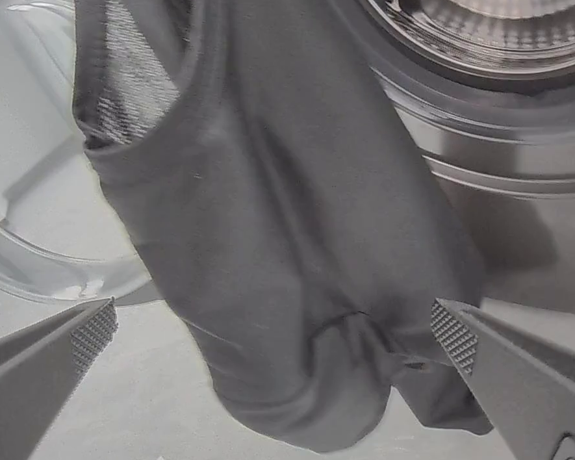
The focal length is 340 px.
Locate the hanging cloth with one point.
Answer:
[251, 193]

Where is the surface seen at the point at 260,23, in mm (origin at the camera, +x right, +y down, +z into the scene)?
(-9, -76, 109)

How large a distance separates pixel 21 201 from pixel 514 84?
0.512m

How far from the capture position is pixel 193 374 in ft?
2.031

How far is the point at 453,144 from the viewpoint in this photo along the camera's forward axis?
0.991 feet

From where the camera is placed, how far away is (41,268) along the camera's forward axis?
32.2cm

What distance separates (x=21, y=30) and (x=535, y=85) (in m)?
0.470

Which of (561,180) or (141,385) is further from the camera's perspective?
(141,385)

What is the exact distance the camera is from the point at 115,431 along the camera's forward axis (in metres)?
0.584

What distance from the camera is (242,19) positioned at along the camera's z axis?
0.349 ft

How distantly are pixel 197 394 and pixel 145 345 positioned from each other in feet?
0.705

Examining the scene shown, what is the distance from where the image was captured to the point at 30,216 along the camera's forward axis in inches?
12.40

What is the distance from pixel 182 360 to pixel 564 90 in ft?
2.358

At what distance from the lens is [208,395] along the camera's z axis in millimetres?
575

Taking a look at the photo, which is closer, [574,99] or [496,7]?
[574,99]

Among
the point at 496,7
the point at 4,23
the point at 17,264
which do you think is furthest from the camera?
the point at 496,7

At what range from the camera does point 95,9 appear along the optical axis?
0.280 feet

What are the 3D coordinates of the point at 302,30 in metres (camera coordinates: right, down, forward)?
(0.007, -0.075, 0.114)
